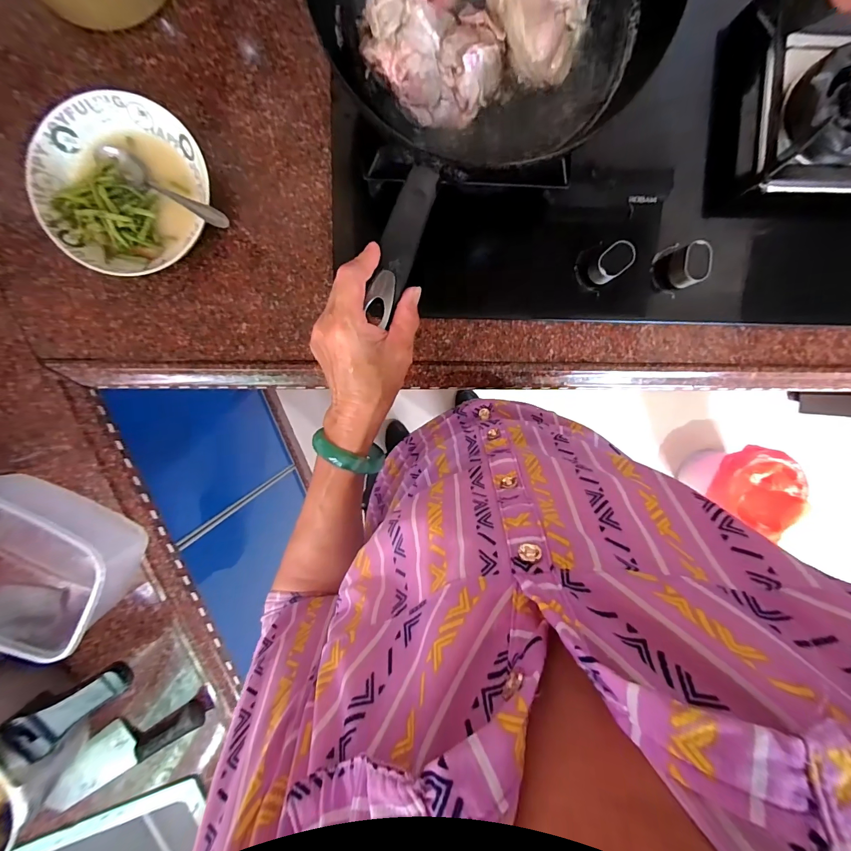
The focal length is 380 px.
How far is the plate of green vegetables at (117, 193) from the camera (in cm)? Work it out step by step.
Edges: (25, 183), (209, 183)
True span: about 20.7 cm
Apparent span = 209 - 25 = 184 px
Distance from the camera = focal length * true span / apparent span = 380 * 20.7 / 184 = 42.8 cm
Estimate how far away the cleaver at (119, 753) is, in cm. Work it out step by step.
Edges: (45, 800), (209, 698)
True span: about 26.1 cm
Apparent span = sqrt((209 - 45)^2 + (800 - 698)^2) = 193 px
Distance from the camera = focal length * true span / apparent span = 380 * 26.1 / 193 = 51.4 cm
